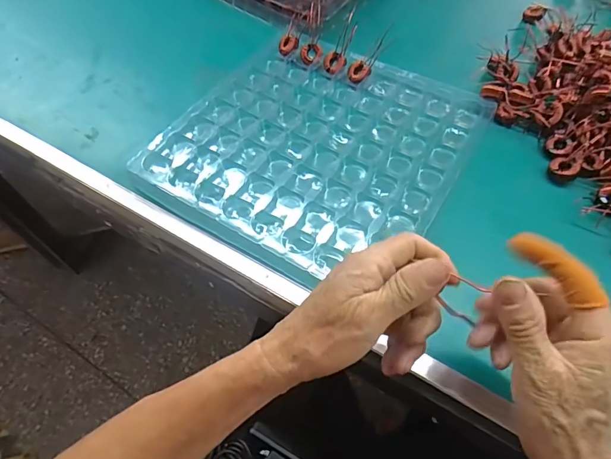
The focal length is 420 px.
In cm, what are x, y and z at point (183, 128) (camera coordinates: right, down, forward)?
(-13.1, -10.9, 45.4)

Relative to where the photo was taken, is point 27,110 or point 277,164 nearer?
point 277,164

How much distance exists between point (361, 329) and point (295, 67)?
373mm

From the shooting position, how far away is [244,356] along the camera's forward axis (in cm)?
27.6

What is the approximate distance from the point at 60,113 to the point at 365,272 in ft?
1.419

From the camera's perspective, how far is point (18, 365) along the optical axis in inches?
41.05

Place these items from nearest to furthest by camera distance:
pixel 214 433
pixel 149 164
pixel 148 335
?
pixel 214 433 → pixel 149 164 → pixel 148 335

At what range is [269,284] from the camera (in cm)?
36.6

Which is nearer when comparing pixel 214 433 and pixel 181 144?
pixel 214 433

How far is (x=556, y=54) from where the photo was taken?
47.2 cm

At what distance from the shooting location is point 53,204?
3.580 feet

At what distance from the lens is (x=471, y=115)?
0.463m

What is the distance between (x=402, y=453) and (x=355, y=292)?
0.266m

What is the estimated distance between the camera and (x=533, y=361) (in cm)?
23.8

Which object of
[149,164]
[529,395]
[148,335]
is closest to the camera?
[529,395]

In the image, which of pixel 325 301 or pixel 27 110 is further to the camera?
pixel 27 110

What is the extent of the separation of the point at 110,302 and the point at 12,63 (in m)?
0.741

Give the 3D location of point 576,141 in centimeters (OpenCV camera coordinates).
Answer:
(27.4, -8.9, 42.5)

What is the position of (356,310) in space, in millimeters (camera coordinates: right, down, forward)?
(30, 48, 248)

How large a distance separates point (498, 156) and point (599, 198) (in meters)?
0.098

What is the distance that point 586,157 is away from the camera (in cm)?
42.3

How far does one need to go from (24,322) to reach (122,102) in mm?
882

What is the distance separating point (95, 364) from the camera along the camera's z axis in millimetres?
1048
